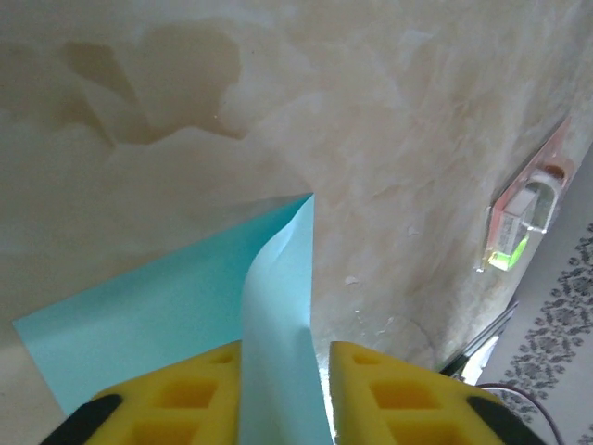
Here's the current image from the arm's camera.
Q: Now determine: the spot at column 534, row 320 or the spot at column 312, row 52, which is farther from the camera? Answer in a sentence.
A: Given the spot at column 534, row 320 and the spot at column 312, row 52, the farther one from the lens is the spot at column 534, row 320.
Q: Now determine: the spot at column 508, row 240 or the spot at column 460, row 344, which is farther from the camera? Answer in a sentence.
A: Given the spot at column 508, row 240 and the spot at column 460, row 344, the farther one from the lens is the spot at column 460, row 344.
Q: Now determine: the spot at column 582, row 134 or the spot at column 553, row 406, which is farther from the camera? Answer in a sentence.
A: Given the spot at column 582, row 134 and the spot at column 553, row 406, the farther one from the lens is the spot at column 553, row 406.
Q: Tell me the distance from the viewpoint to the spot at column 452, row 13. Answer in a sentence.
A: In this image, the depth of the spot at column 452, row 13 is roughly 14.5 cm.
